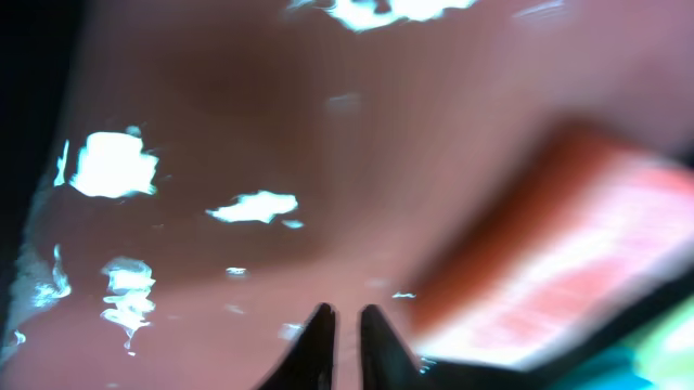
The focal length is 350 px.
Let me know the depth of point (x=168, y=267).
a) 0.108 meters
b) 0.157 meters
a)
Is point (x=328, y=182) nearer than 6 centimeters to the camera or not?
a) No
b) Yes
a)
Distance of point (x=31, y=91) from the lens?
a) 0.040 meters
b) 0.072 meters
b)
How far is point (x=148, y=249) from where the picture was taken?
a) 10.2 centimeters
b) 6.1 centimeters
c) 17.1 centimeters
a)
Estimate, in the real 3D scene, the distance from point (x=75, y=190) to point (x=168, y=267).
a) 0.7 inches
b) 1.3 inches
b)
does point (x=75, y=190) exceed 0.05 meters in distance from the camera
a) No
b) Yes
b)
